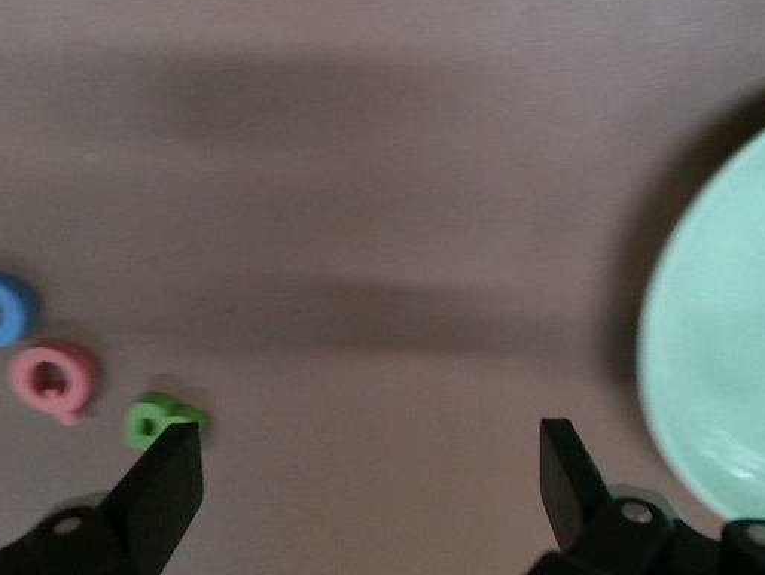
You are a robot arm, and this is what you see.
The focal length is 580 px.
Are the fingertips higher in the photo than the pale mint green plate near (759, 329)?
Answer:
no
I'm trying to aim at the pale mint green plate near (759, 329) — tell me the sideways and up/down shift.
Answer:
15.0 cm to the right, 0.9 cm up
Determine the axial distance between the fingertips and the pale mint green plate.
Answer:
about 6.2 cm
